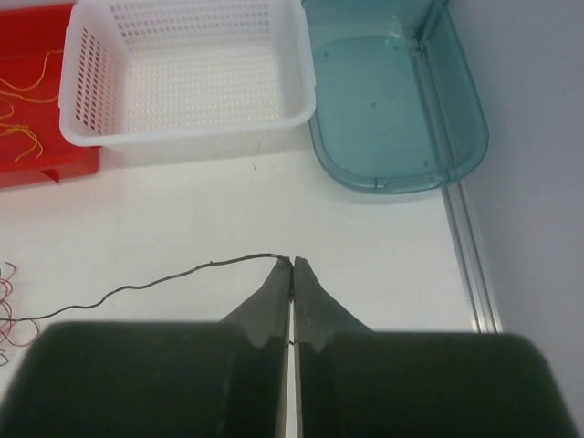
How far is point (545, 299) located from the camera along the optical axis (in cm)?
44.5

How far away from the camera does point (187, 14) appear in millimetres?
588

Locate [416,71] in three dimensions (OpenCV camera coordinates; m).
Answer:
(0.223, -0.275, 0.638)

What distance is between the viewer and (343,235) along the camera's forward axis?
1.761 feet

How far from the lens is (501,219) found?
517mm

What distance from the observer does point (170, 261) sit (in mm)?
523

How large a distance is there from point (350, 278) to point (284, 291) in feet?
1.400

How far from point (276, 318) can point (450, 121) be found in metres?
0.584

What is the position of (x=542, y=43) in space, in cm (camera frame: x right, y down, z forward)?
(29.9, -21.6, 42.2)

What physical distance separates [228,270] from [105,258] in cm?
18.4

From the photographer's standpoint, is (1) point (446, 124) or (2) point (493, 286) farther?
(1) point (446, 124)

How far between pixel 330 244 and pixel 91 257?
35.5cm

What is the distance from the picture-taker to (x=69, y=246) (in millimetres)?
528

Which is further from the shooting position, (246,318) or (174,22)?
(174,22)

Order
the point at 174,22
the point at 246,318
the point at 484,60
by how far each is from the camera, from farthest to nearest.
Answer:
the point at 174,22 → the point at 484,60 → the point at 246,318

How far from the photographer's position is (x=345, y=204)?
55.3 centimetres

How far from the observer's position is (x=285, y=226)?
21.29 inches

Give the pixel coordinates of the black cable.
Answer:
(165, 278)
